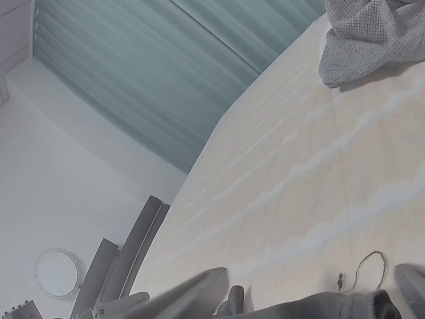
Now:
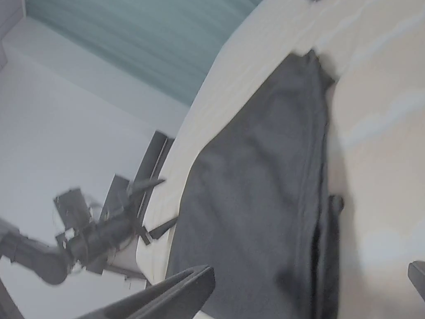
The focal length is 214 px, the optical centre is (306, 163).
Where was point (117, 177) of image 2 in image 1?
[105, 241]
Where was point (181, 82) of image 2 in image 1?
[179, 150]
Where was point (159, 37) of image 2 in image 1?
[158, 101]
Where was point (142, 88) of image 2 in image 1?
[139, 150]
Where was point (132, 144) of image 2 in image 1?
[124, 208]
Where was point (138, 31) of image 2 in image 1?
[139, 92]
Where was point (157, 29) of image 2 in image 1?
[157, 92]
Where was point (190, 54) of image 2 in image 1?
[189, 121]
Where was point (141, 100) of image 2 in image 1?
[137, 163]
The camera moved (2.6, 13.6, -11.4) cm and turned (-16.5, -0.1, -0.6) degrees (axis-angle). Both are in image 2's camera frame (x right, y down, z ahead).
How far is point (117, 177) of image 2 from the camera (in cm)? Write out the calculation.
Same point in image 1: (105, 241)
Lens distortion: too large to triangulate
Depth by eye ≈ 173.3 cm
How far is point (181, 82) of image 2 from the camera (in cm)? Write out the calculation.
Same point in image 1: (179, 150)
Lens distortion: too large to triangulate
Depth by eye ≈ 211.5 cm
